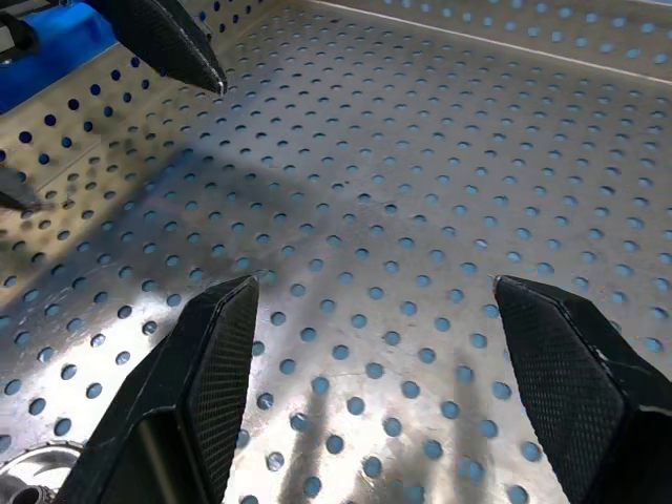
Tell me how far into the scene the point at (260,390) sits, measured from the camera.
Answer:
15.7cm
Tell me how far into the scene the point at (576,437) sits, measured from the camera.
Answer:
6.8cm
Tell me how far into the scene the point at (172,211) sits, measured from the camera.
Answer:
20.9cm
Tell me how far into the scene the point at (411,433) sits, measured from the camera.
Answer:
14.6cm
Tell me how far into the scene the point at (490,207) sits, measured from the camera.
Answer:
19.9cm
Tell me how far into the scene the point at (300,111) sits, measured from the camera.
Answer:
24.6cm
